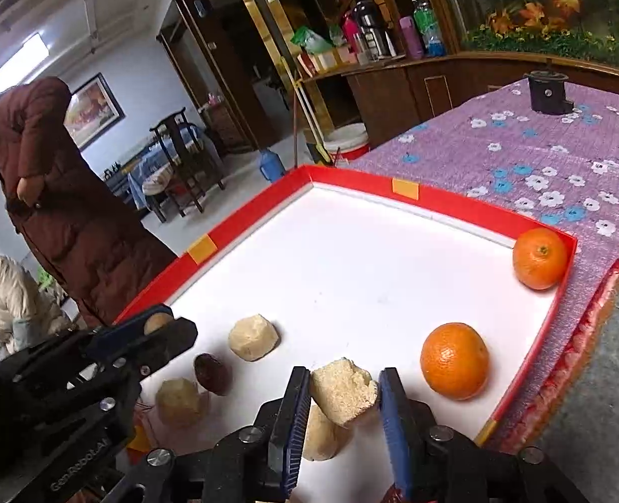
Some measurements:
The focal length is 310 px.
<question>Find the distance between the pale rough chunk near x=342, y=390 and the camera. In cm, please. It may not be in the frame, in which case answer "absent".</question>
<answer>11.2 cm</answer>
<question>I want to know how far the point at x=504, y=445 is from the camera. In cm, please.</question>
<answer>9.1 cm</answer>
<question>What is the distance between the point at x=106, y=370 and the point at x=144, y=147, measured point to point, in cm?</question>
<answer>491.4 cm</answer>
